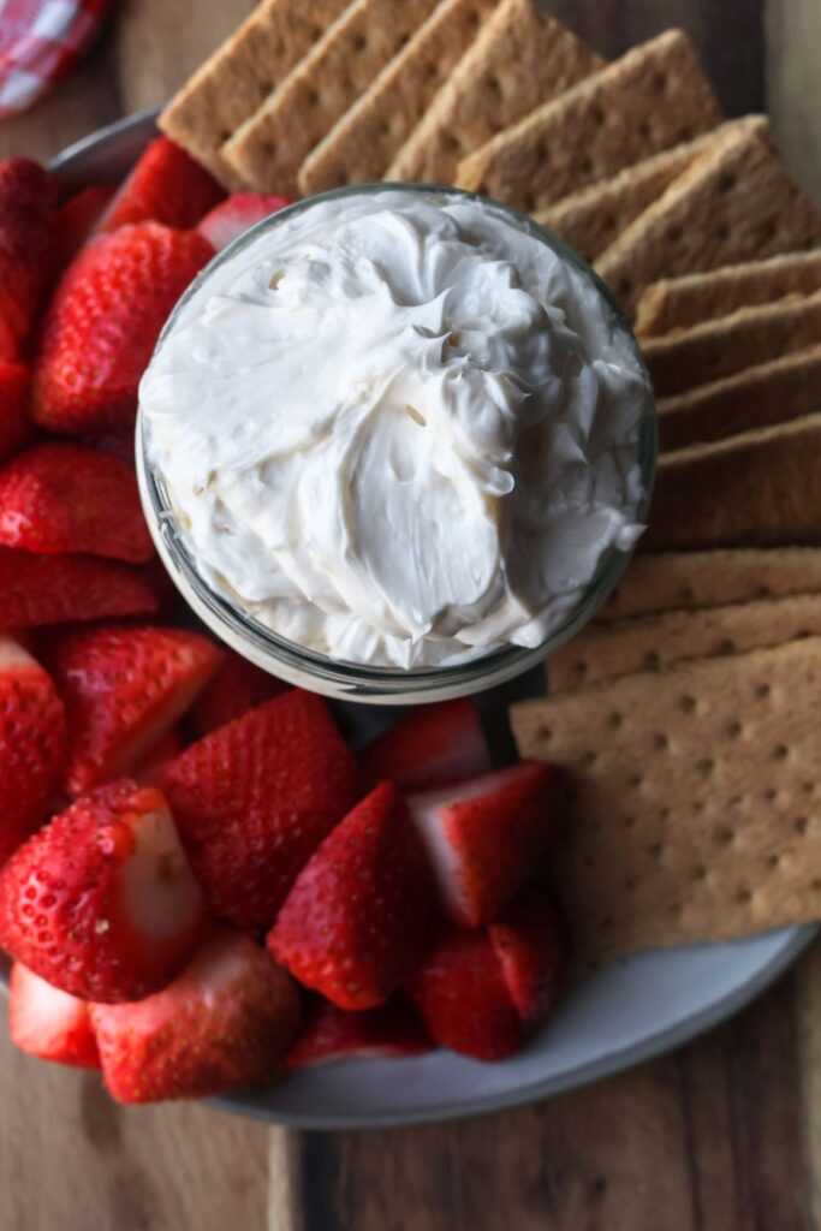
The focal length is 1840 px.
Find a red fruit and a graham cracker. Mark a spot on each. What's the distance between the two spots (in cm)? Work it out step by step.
Red fruit: at (260, 802), depth ≈ 36.9 cm
Graham cracker: at (599, 129), depth ≈ 38.2 cm
Difference across the image ≈ 15.5 cm
Depth difference = 38.2 - 36.9 = 1.3 cm
Distance = √(difference across the image² + depth difference²) = √(15.5² + 1.3²) = 15.6 cm
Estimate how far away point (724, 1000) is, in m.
0.379
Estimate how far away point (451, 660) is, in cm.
31.8
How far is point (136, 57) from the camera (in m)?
0.416
